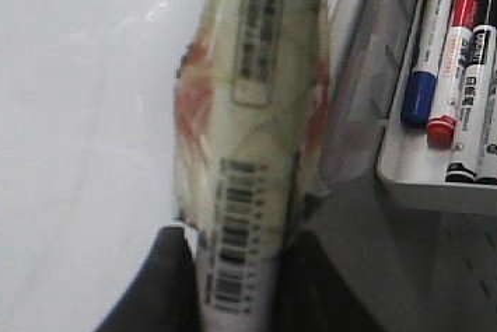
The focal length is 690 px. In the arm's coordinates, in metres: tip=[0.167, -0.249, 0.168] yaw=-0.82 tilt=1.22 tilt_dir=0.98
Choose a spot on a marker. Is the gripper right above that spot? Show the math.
Marker: at (441, 125)
Spot straight below the gripper: (236, 280)
Offset right in the picture ~ 0.006 m
Offset up in the picture ~ 0.208 m
Picture right, in the arm's axes = (cos(yaw), sin(yaw)) = (cos(-0.82), sin(-0.82)) = (0.682, -0.731)
Picture up, in the arm's axes = (-sin(yaw), cos(yaw)) = (0.731, 0.682)
Move = offset right * picture right + offset up * picture up = 0.006 * (0.682, -0.731) + 0.208 * (0.731, 0.682) = (0.156, 0.137) m
Target = tip + move = (0.167, -0.249) + (0.156, 0.137) = (0.323, -0.112) m
Length of the move = sqrt(0.156**2 + 0.137**2) = 0.208 m
Lined up (within 0.02 m)? 0.208 >= 0.02, so no
